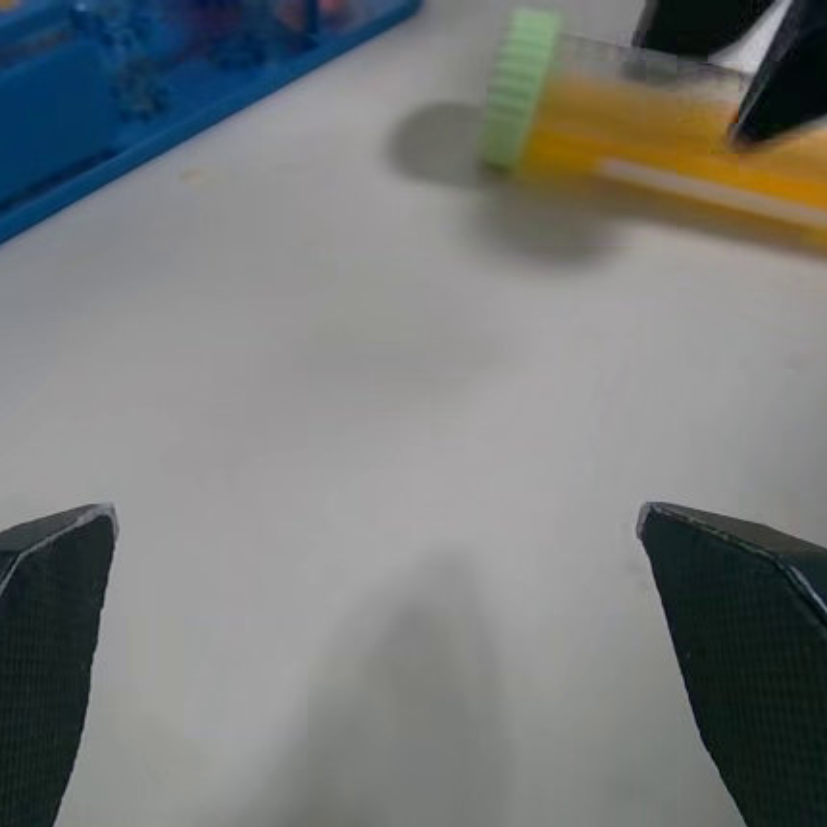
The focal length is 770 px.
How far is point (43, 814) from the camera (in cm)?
7.5
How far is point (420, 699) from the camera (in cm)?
12.0
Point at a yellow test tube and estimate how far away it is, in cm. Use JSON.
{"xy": [591, 116], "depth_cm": 18.2}
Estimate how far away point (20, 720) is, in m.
0.071
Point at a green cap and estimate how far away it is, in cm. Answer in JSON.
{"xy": [527, 49], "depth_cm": 18.4}
